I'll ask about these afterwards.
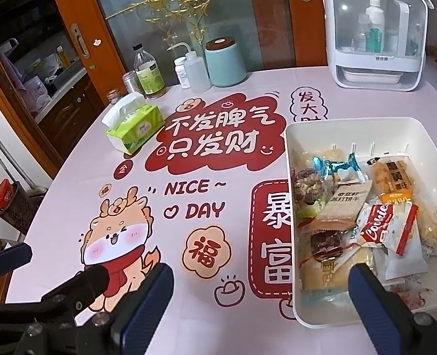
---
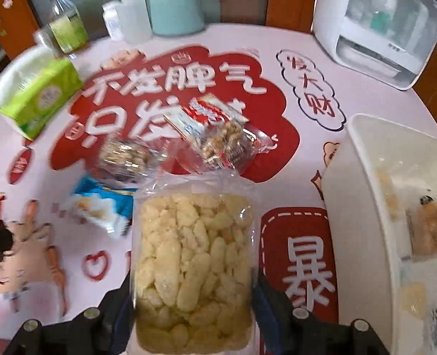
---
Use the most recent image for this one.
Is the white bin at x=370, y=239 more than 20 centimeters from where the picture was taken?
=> no
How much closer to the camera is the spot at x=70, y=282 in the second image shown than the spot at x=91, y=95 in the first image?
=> 157.0 centimeters
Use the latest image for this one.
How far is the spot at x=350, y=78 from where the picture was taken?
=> 34.3 centimeters
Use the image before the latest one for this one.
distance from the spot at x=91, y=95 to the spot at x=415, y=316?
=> 208.2 centimeters
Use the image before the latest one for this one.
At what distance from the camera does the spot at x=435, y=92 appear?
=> 49.7 centimeters
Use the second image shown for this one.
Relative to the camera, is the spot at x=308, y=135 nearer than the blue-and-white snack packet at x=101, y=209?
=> no
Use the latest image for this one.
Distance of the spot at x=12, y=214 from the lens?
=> 18.8 centimeters
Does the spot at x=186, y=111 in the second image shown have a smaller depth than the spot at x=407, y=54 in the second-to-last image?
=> yes
